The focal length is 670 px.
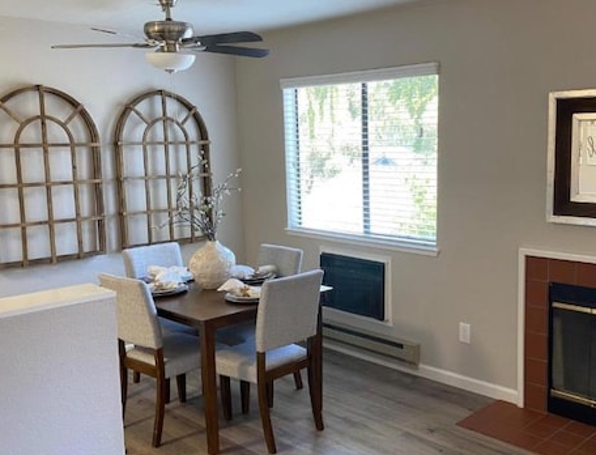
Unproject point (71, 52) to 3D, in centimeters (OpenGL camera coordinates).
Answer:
(-151, 116, -459)

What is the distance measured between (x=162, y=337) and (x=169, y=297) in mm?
226

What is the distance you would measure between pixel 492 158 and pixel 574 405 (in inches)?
56.3

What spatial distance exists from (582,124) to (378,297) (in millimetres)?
1803

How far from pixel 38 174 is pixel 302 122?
6.16 feet

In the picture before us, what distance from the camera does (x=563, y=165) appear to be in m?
3.40

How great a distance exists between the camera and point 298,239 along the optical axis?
5.19 meters

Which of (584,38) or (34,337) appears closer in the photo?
(34,337)

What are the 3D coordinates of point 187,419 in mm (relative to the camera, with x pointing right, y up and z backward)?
(-619, -1080, -3803)

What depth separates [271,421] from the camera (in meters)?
3.62

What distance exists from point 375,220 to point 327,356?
104 cm

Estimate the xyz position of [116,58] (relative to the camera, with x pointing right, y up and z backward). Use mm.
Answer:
(-1266, 1188, -4805)

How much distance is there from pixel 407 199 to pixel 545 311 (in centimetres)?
120

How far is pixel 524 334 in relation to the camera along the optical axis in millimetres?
3684

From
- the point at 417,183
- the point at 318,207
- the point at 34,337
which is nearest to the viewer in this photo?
the point at 34,337

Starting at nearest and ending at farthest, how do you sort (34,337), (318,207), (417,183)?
(34,337) < (417,183) < (318,207)

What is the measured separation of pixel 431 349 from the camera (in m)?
4.23

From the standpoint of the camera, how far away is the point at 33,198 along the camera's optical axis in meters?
4.48

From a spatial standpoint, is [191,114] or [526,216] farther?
[191,114]

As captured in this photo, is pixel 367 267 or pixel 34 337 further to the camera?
pixel 367 267

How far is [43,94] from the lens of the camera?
175 inches

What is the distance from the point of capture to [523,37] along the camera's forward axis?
3.53 meters

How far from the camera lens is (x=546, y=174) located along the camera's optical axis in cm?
348
